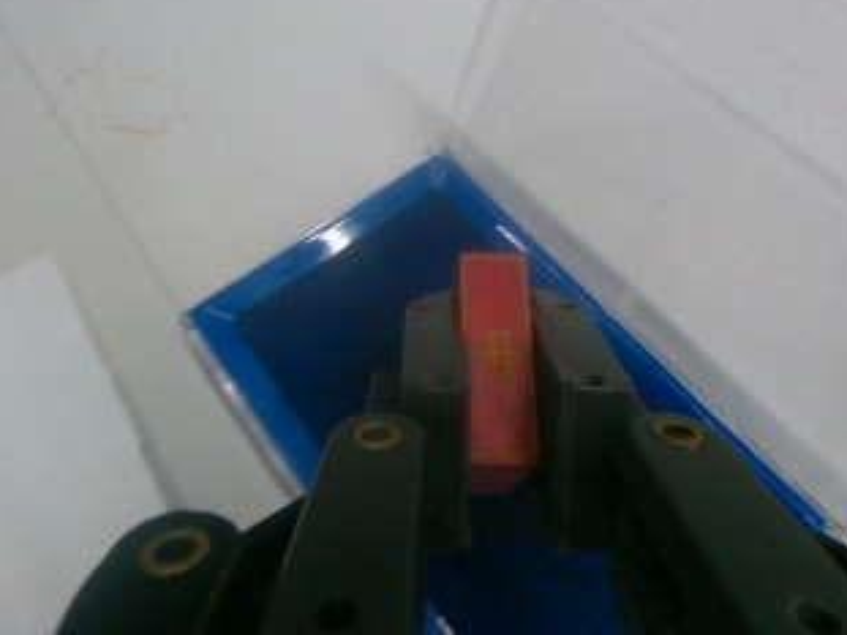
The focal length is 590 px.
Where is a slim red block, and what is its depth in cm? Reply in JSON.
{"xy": [497, 355], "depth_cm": 9.1}
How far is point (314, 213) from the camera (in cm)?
18.1
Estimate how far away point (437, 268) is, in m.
0.154
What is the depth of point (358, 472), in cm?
6.4
